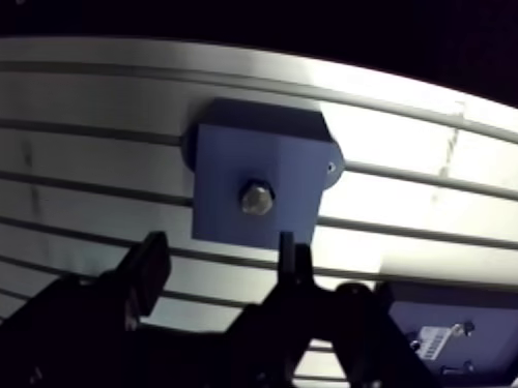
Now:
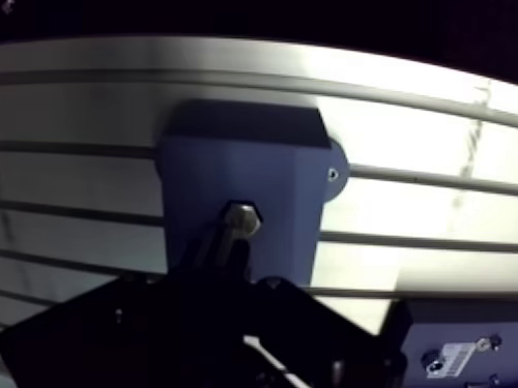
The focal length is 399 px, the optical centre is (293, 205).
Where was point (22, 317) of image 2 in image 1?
[40, 287]
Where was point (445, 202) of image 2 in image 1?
[425, 197]
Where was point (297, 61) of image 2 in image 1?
[306, 72]
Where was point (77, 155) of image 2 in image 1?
[110, 139]
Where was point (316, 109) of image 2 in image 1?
[320, 112]
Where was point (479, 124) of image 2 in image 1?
[455, 132]
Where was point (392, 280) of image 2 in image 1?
[377, 264]
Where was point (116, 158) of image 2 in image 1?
[146, 144]
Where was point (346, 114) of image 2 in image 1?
[345, 117]
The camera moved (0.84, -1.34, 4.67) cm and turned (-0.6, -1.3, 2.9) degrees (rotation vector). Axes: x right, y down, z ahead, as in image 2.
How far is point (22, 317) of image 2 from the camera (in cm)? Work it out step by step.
Match in image 1: (40, 287)
Lens distortion: too large to triangulate
Depth ≈ 31.0 cm
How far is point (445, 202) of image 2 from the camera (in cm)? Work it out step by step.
Match in image 1: (425, 197)
Lens distortion: too large to triangulate
Depth ≈ 25.9 cm
